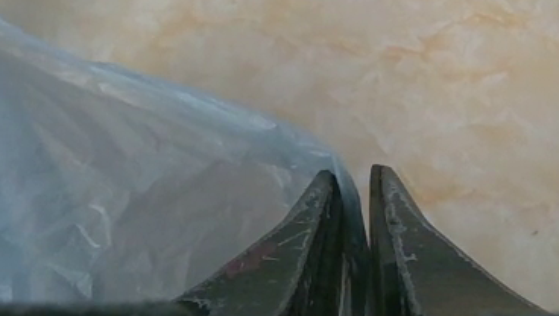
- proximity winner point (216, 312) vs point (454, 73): Point (216, 312).
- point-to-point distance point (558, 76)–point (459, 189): 4 inches.
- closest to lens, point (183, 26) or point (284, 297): Point (284, 297).
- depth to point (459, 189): 15 inches.
